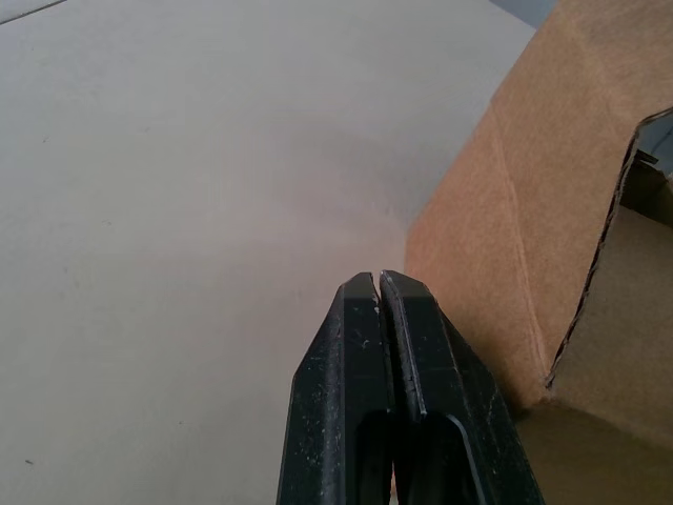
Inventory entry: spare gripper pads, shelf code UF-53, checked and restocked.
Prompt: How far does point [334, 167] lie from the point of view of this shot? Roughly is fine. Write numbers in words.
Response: Seventeen centimetres.

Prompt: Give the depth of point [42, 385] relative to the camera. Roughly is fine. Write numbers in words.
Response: Nine centimetres.

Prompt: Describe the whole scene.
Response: A black two-fingered gripper points up from the bottom of the view, with its fingers close together. On the right is an open brown cardboard box, and a plain pale surface with a few small dark specks fills the left side.

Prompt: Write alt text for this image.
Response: A black gripper beside an open brown cardboard box on a pale surface.

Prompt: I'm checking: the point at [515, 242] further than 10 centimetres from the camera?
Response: No.

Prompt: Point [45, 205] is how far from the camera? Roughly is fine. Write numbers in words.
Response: Eleven centimetres.

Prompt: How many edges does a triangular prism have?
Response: Nine edges

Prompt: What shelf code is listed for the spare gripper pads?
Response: The shelf code listed is UF-53.

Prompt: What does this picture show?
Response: It shows a black gripper over a pale surface, next to an open cardboard box.

